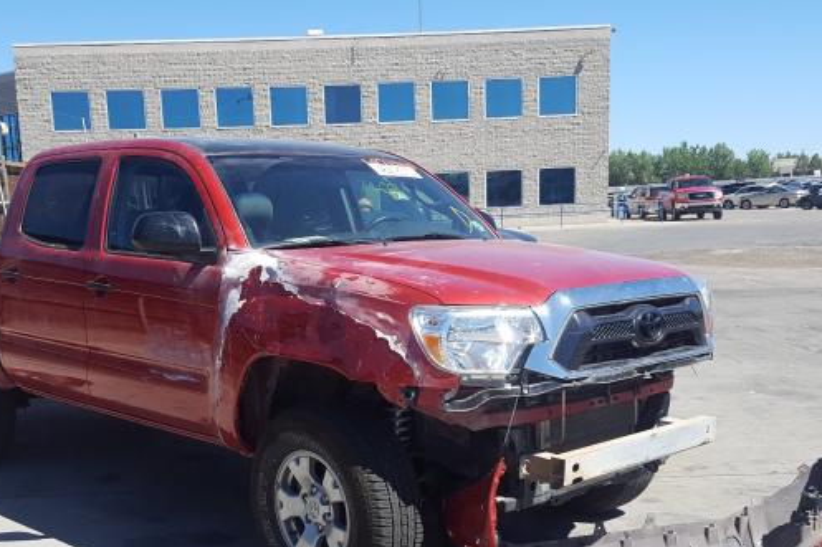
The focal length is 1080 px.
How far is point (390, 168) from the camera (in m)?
6.04
